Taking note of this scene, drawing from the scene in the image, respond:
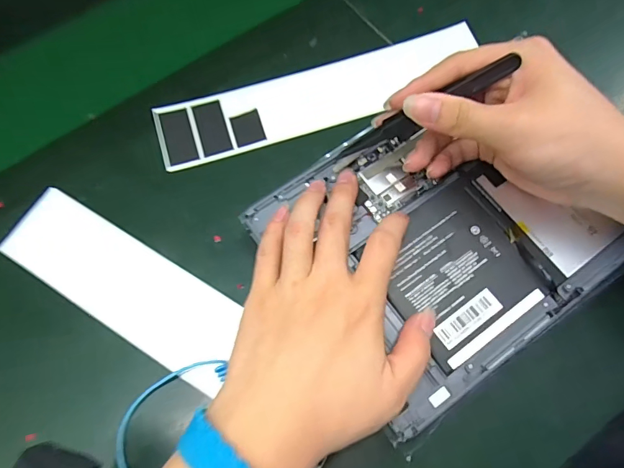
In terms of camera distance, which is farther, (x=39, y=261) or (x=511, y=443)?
(x=39, y=261)

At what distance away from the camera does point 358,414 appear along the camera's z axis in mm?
202

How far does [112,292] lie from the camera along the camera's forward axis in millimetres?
295

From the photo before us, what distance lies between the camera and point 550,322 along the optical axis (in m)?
0.25

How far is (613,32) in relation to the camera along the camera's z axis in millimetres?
350

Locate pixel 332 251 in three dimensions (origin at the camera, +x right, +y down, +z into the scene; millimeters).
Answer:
(12, 10, 242)

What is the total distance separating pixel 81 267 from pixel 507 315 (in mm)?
287

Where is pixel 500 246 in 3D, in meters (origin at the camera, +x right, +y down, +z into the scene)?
(0.120, 0.008, 0.267)

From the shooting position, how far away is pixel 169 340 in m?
0.28

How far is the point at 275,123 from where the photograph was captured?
331mm

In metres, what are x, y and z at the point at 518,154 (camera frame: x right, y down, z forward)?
(0.109, -0.042, 0.222)

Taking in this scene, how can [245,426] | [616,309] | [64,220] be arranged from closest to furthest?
[245,426], [616,309], [64,220]

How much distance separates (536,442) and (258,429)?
173 millimetres

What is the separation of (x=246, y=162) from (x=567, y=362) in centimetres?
25.7

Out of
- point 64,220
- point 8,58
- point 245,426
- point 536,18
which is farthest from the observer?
point 8,58

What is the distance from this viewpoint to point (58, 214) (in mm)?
310

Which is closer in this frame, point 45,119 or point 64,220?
point 64,220

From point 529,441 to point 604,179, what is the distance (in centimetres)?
15.7

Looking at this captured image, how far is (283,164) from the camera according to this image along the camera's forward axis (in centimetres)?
31.9

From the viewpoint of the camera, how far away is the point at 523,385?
0.26m

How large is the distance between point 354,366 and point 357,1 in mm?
319

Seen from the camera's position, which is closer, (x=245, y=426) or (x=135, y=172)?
(x=245, y=426)

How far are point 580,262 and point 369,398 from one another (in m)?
0.16
